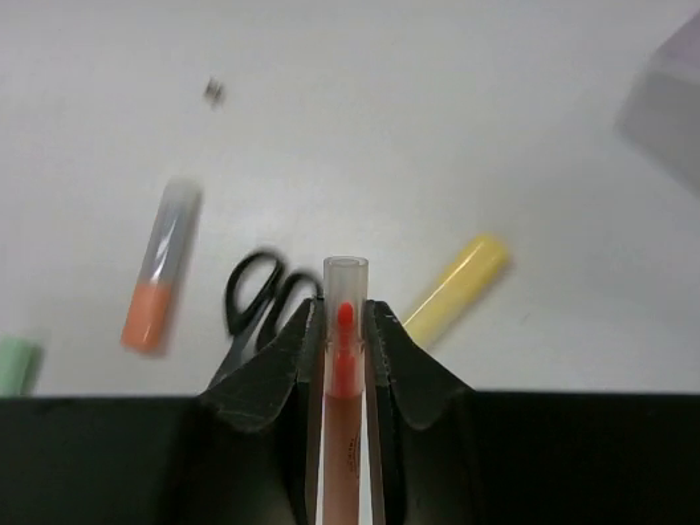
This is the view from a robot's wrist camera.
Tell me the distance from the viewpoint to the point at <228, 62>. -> 37.3 centimeters
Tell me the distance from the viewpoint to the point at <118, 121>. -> 38.0 centimeters
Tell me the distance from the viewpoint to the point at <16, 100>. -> 40.0 centimeters
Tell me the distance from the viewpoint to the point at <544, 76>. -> 33.1 centimeters
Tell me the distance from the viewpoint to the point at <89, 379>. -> 34.4 centimeters
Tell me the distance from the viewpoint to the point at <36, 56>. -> 40.5 centimeters
